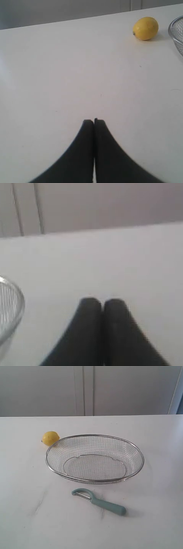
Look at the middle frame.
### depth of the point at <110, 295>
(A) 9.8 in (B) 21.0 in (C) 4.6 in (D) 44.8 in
B

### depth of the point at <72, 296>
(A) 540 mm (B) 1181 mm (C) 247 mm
A

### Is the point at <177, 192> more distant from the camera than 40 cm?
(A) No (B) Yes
B

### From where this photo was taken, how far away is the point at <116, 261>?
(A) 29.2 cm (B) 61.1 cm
B

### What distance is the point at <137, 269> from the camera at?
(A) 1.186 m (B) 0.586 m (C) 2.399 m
B

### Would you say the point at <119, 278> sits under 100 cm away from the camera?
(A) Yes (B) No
A

